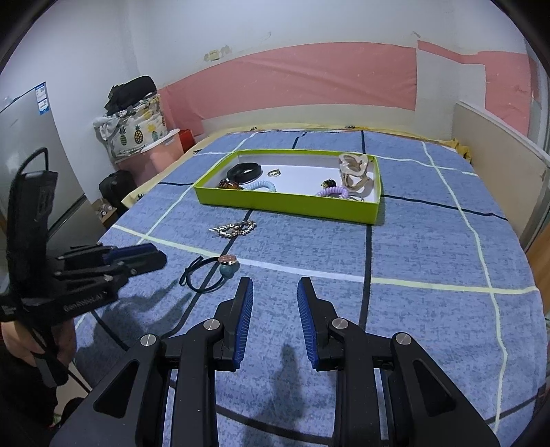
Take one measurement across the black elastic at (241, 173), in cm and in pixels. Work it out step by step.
Actual size ≈ 6.3 cm
Endpoints: (226, 175), (261, 171)
Size in the image = √((261 - 226)² + (175 - 171)²) = 35 px
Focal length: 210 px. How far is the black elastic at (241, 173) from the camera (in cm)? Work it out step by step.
Distance = focal length × actual size / size in the image = 210 × 6.3 / 35 = 37.8 cm
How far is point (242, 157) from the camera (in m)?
0.421
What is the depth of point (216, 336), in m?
0.071
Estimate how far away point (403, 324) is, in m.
0.148
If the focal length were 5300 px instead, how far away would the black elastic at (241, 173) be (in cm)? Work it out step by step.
Distance = focal length × actual size / size in the image = 5300 × 6.3 / 35 = 954.0 cm
